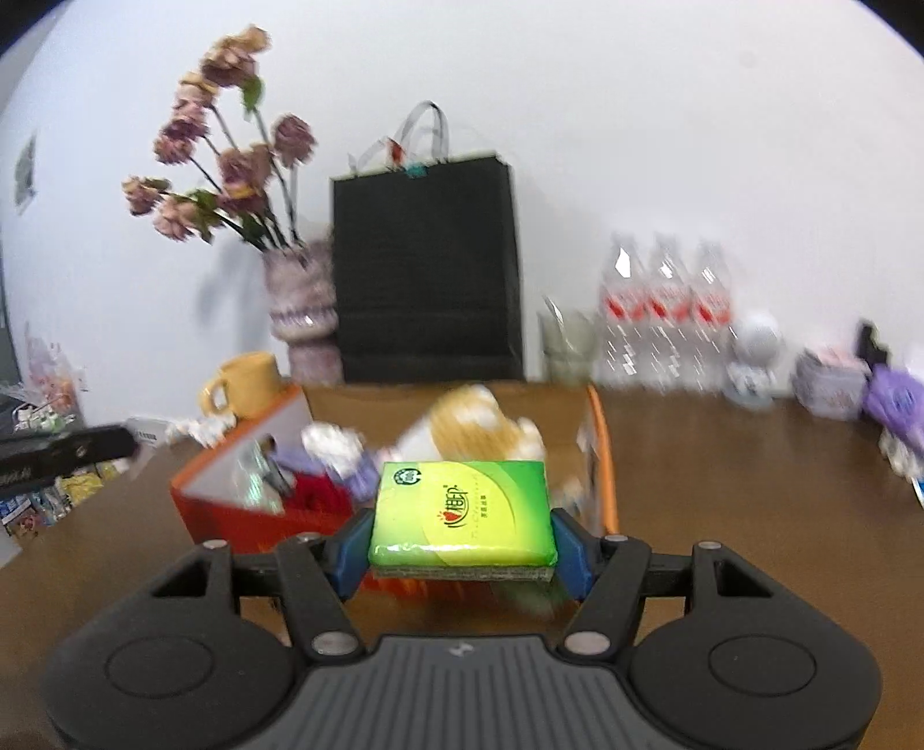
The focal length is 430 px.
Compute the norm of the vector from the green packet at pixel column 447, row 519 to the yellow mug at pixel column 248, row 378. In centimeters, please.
55.8
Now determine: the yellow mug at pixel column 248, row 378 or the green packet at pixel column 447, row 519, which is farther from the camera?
yellow mug
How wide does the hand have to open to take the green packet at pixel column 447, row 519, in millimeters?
54
